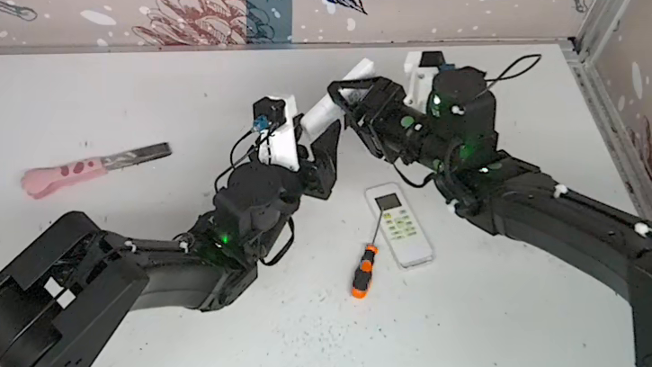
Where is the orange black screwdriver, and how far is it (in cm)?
(361, 281), 91.7 cm
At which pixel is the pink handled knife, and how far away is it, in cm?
(50, 178), 102.3 cm
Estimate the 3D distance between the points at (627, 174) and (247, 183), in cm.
73.6
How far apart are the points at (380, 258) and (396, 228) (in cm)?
5.2
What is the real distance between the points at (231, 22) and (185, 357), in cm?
62.4
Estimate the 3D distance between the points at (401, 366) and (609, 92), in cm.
70.1
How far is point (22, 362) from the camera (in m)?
0.482
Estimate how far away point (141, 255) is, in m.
0.572
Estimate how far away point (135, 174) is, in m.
1.059
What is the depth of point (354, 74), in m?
0.864
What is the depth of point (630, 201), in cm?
103.3
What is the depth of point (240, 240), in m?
0.706
